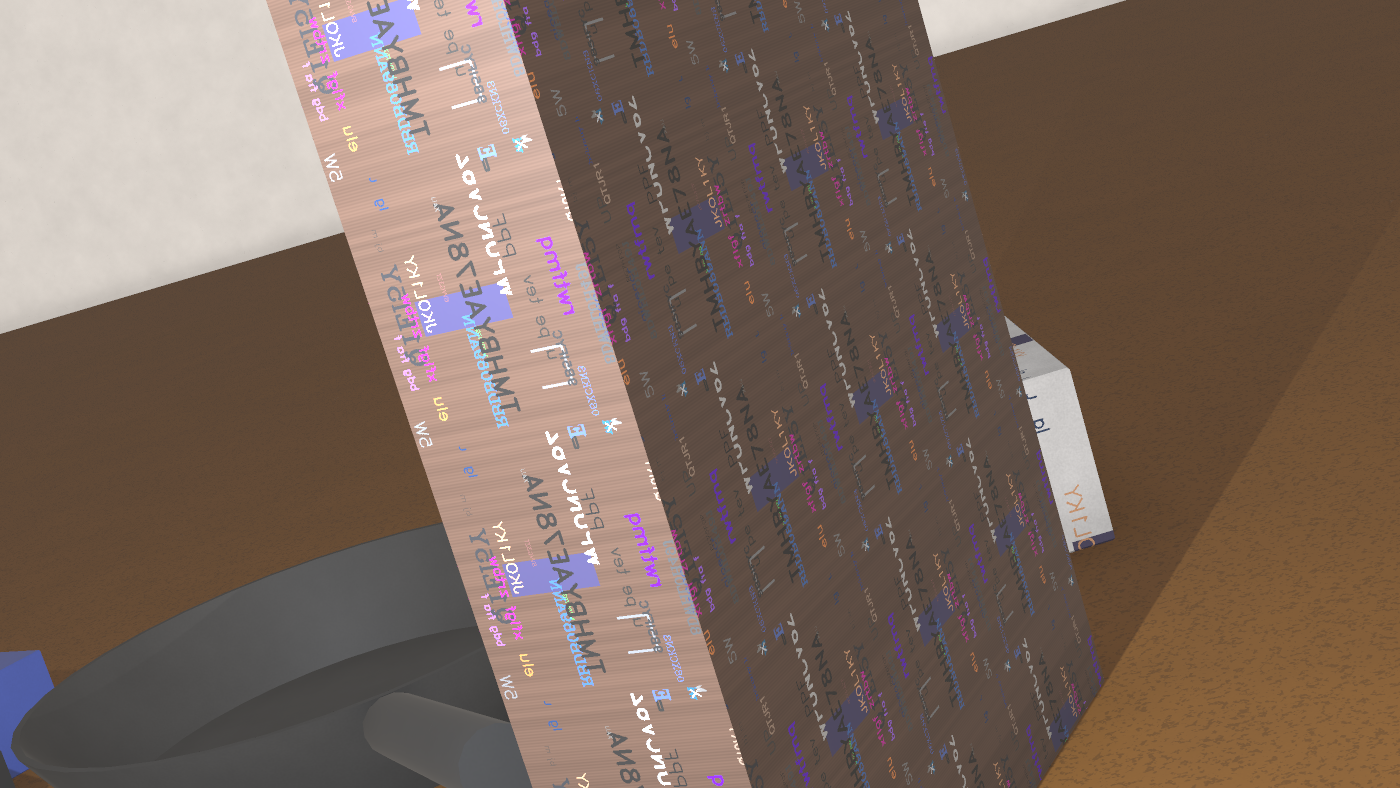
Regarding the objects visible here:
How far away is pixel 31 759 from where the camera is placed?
2.355 feet

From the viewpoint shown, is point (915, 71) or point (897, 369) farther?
point (915, 71)

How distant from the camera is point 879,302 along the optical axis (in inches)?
20.46

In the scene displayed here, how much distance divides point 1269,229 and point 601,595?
2.811ft

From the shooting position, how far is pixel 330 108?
0.42m

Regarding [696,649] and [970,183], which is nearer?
[696,649]

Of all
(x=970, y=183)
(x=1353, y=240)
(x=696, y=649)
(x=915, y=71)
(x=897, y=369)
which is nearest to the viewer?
(x=696, y=649)

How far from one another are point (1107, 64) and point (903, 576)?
1.99m

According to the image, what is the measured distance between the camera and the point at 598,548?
0.43 metres

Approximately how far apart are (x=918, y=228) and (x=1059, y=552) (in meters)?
0.12

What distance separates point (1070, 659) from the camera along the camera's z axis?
594mm

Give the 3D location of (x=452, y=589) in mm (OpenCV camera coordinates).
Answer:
(-107, 85, 876)

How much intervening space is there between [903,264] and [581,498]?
0.15 m

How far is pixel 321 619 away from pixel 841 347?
0.45 m

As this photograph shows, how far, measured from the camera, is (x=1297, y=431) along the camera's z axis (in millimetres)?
801

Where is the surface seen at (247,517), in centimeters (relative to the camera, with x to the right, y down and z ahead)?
(-28.5, 7.8, 127.3)

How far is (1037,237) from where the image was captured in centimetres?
140.2

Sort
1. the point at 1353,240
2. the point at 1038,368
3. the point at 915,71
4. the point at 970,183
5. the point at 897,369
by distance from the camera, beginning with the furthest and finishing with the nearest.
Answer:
1. the point at 970,183
2. the point at 1353,240
3. the point at 1038,368
4. the point at 915,71
5. the point at 897,369

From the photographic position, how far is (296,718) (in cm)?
81.4

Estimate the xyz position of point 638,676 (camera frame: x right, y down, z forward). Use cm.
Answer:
(-1.3, 6.0, 43.1)

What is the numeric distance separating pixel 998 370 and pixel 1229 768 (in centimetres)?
12.8

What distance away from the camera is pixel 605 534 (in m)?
0.42
